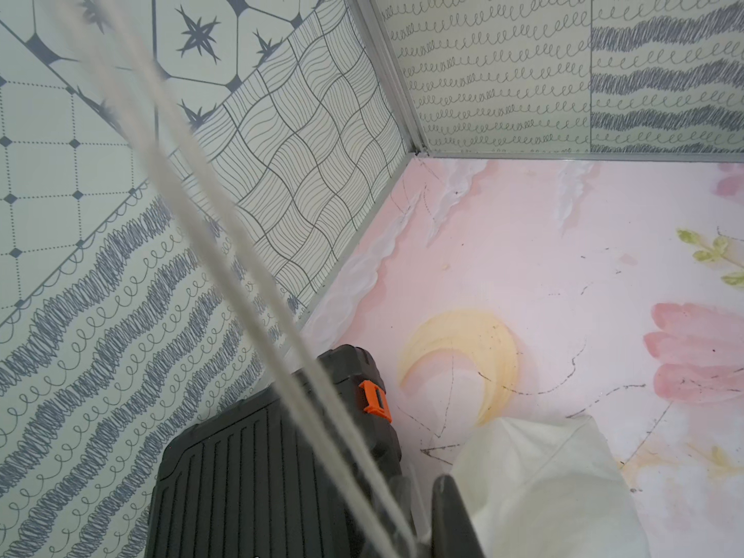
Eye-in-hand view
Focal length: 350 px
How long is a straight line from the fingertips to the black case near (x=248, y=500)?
About 32.6 cm from the black case.
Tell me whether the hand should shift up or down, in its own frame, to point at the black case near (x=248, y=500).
The gripper should go down.
